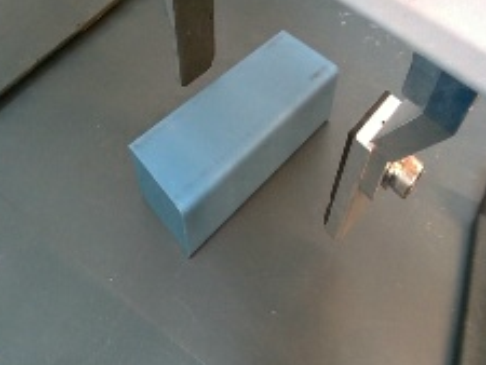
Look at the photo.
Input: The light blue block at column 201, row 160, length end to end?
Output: I make the light blue block at column 201, row 160 about 101 mm.
